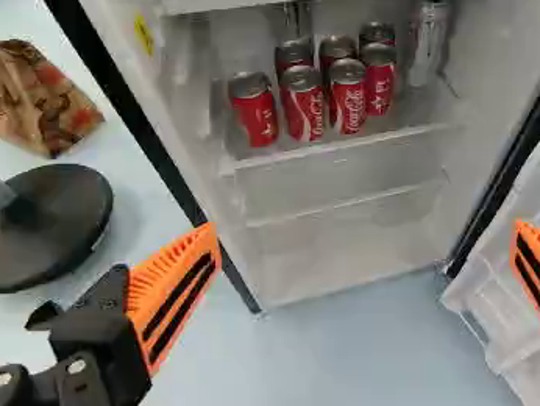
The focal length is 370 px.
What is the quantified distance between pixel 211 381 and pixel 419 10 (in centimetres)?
73.0

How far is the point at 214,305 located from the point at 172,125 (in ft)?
1.783

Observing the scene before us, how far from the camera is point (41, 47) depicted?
1.431 m

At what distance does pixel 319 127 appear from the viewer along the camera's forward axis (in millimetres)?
528

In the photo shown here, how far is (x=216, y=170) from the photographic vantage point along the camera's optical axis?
1.715ft

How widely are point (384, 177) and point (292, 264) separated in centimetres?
29.0

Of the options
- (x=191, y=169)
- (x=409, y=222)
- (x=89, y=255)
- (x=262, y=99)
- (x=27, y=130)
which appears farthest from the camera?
(x=27, y=130)

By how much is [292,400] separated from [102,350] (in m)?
0.672

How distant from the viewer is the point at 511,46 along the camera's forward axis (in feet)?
1.268

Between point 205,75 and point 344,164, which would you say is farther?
point 344,164

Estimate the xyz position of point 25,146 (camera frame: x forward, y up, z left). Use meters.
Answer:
(1.150, 0.161, 0.630)

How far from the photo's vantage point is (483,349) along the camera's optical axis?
2.239ft

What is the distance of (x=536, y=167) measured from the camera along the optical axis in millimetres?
340

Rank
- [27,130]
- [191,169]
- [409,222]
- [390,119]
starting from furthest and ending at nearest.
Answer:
[27,130] → [409,222] → [390,119] → [191,169]

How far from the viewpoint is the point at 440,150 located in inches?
25.57

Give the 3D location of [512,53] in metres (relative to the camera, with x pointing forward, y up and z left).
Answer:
(0.388, 0.182, -0.296)

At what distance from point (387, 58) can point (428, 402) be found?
598 mm

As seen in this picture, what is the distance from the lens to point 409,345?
2.356 ft

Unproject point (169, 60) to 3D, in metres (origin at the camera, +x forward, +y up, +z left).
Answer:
(0.392, 0.144, 0.099)

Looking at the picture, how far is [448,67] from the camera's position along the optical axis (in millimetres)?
553

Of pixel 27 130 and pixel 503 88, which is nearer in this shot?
pixel 503 88

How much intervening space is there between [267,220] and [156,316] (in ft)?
1.774
